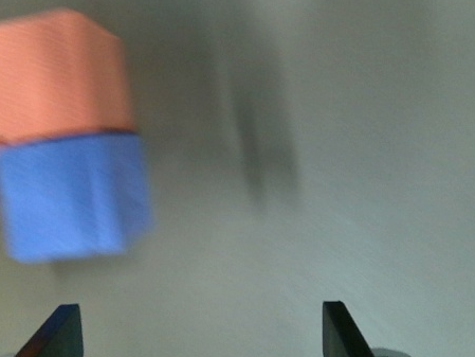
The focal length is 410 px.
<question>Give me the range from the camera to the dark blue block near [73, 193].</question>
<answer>about 20.3 cm</answer>
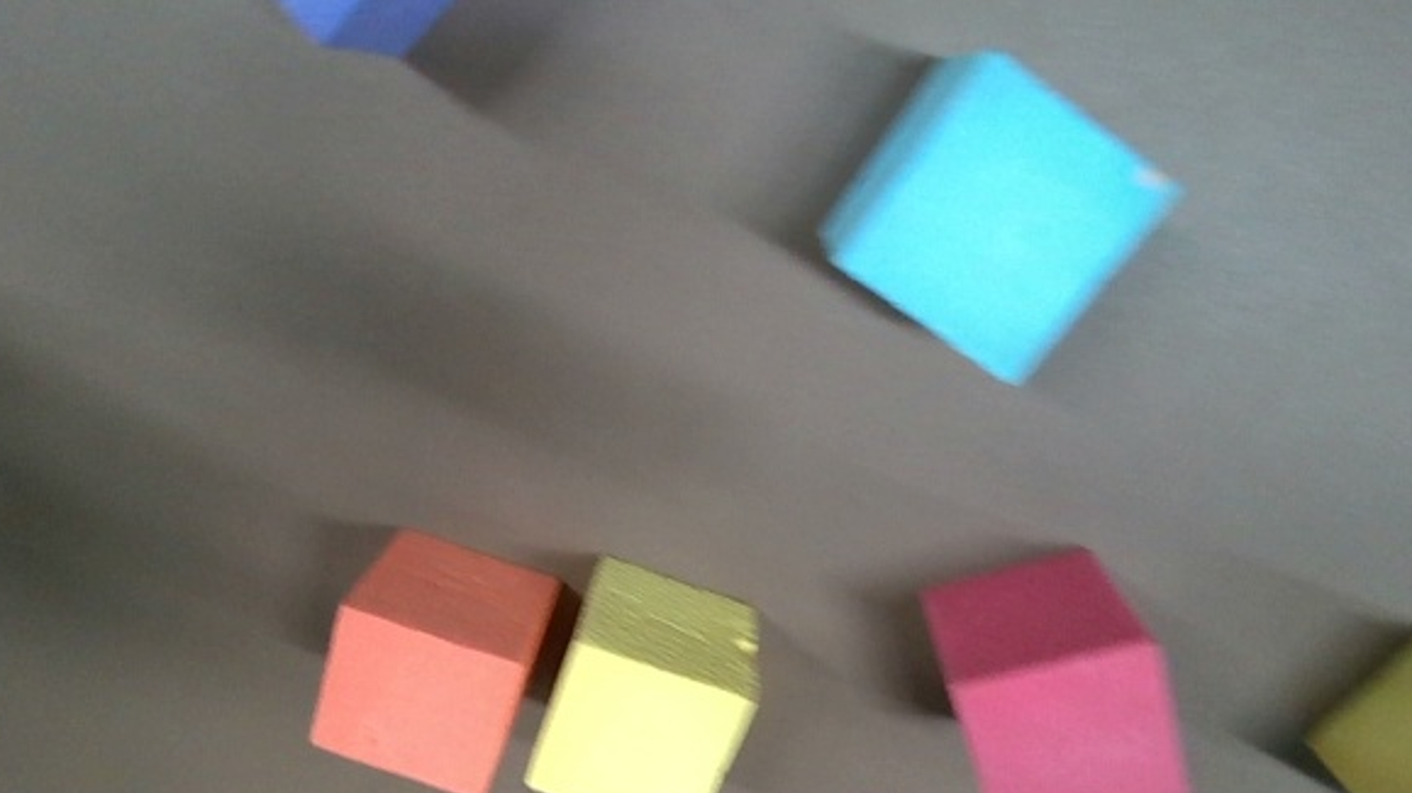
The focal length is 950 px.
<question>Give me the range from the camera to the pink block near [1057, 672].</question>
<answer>about 27.6 cm</answer>
